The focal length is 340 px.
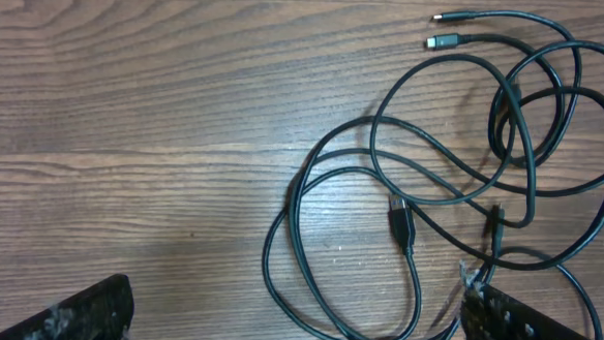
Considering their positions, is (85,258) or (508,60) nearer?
(85,258)

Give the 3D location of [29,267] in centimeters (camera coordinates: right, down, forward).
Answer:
(-19.3, 6.9, 23.4)

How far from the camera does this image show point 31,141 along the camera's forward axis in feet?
0.804

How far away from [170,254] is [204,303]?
0.044 meters

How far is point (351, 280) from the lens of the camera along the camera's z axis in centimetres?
25.9

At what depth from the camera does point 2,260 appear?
23.3 cm

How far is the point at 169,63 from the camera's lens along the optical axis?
26.4 cm

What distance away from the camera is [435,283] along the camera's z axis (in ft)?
0.872

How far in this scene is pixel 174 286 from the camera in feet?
0.799

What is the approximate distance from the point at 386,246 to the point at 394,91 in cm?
12.6

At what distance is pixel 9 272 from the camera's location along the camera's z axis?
23.3 centimetres

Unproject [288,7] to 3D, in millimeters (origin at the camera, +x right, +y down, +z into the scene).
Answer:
(-12, -135, 282)

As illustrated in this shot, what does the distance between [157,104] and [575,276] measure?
372mm

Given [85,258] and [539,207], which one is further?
[539,207]

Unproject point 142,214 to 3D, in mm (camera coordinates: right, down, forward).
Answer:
(-118, 33, 247)

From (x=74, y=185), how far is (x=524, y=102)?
0.367 metres

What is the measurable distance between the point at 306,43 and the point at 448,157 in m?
0.151

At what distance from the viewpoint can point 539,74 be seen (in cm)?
30.2

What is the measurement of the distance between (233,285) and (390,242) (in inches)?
4.96

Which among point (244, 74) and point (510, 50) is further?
point (510, 50)

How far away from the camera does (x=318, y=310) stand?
9.95 inches
